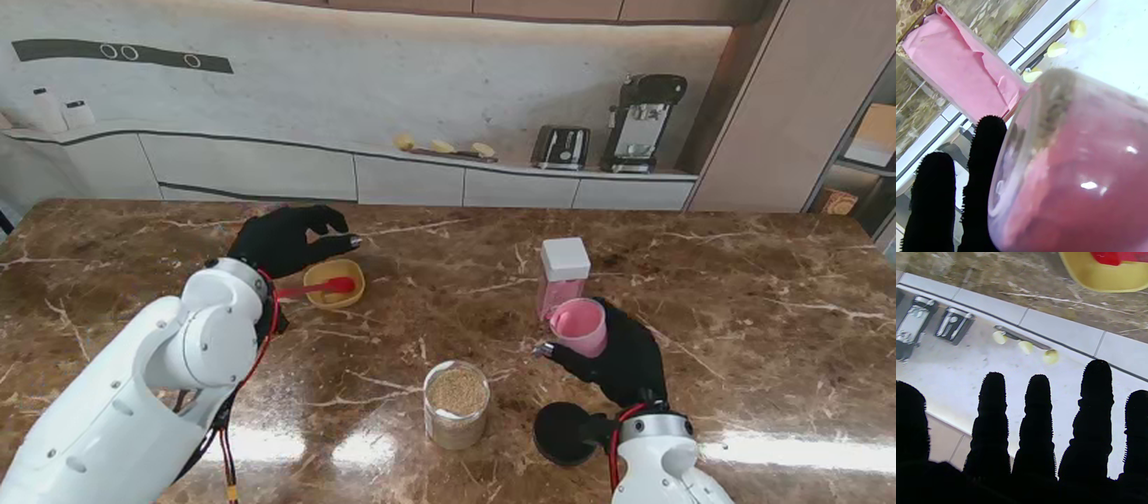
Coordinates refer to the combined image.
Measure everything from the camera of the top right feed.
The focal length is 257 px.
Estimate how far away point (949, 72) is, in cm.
21.2
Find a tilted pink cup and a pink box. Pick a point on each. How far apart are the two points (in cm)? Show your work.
Tilted pink cup: at (1104, 188), depth ≈ 6.9 cm
Pink box: at (964, 77), depth ≈ 21.2 cm
Difference in the image plane ≈ 11.0 cm
Depth difference = 21.2 − 6.9 = 14.3 cm
Distance = √(difference in the image plane² + depth difference²) = √(11.0² + 14.3²) = 18.0 cm
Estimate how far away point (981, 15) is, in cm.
30.4
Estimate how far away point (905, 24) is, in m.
0.200
